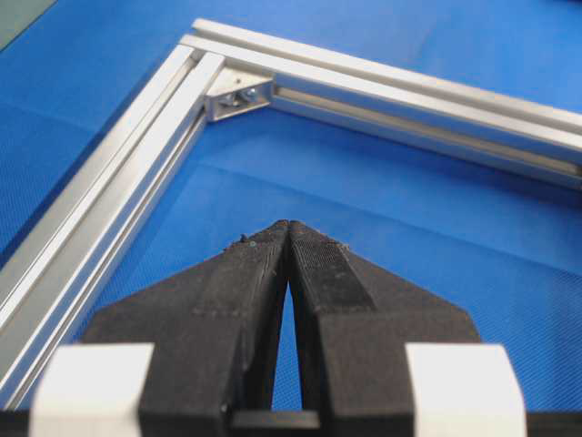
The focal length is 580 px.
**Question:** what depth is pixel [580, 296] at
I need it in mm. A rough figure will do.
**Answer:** 269 millimeters.

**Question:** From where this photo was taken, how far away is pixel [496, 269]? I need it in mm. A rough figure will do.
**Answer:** 275 millimeters.

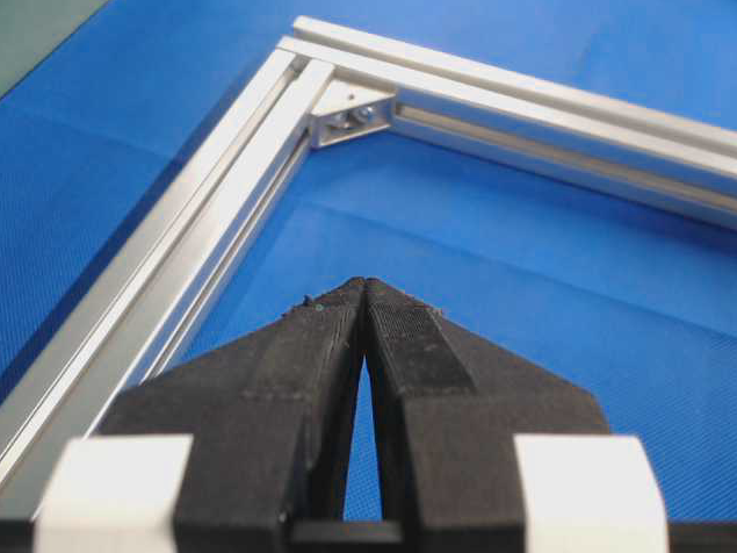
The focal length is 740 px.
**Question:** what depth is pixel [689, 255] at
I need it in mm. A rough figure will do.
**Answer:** 305 millimeters.

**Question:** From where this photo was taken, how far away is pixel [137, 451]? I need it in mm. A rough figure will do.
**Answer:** 72 millimeters.

